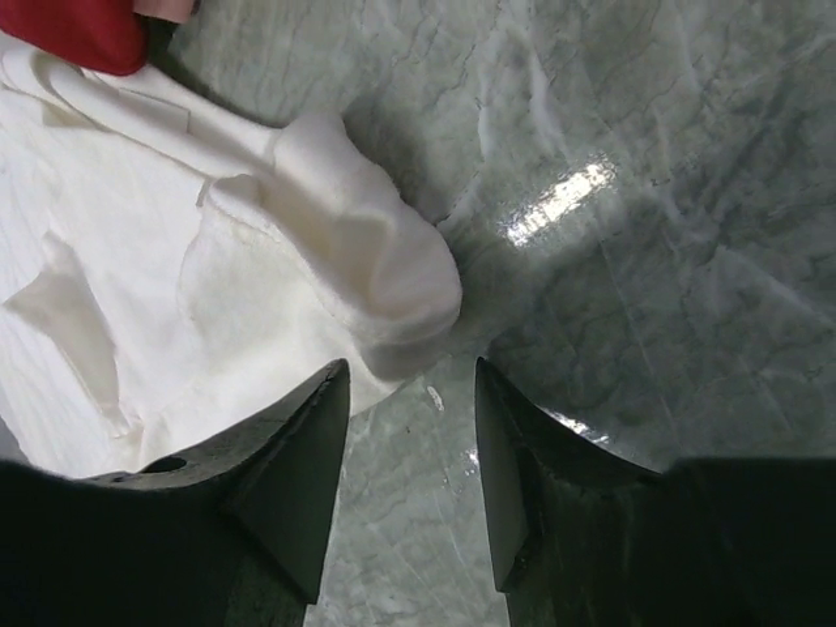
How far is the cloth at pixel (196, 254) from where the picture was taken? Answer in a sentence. The z-distance from the camera to the cloth at pixel (196, 254) is 16.7 cm.
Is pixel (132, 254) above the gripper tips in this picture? Yes.
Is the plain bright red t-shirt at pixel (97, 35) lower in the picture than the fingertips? No.
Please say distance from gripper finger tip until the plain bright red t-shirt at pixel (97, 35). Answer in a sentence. The gap from the gripper tips to the plain bright red t-shirt at pixel (97, 35) is around 14.3 cm.
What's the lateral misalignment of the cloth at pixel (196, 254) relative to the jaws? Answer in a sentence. Relative to the jaws, the side-to-side position of the cloth at pixel (196, 254) is 7.1 cm left.
